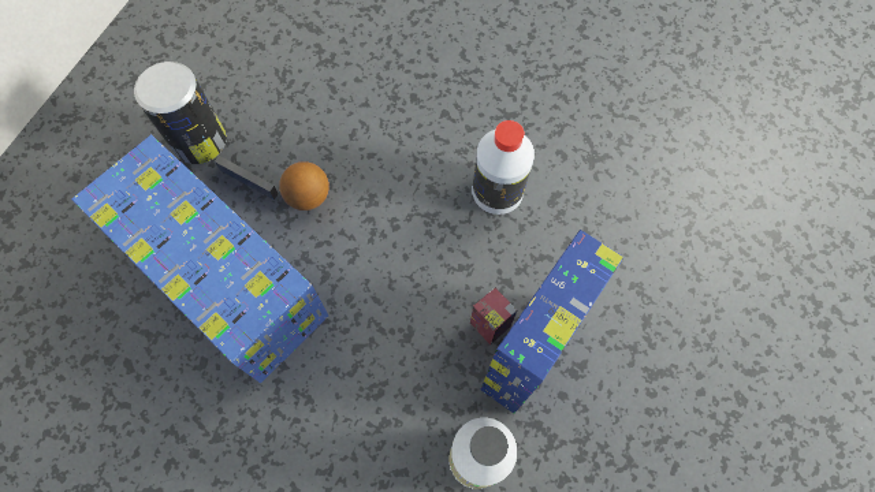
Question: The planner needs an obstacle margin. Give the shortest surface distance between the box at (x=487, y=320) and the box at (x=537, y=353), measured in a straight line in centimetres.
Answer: 1.2 centimeters

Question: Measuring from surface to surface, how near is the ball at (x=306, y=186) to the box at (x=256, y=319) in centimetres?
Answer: 5.8 centimeters

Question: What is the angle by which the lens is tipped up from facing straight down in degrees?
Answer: 21 degrees

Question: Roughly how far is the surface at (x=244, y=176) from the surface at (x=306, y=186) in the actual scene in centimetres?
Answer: 9.0 centimeters

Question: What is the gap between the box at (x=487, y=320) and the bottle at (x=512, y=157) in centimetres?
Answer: 11.4 centimeters

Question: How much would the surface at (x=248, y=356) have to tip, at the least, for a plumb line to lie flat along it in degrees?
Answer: 1 degree

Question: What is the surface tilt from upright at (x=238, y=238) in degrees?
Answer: 90 degrees

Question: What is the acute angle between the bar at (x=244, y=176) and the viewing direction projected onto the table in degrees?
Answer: 61 degrees

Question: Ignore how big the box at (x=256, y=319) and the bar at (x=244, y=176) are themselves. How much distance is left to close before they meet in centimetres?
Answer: 3.7 centimeters

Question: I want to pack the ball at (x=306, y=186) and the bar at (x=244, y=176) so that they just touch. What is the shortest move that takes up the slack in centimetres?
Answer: 0.9 centimeters

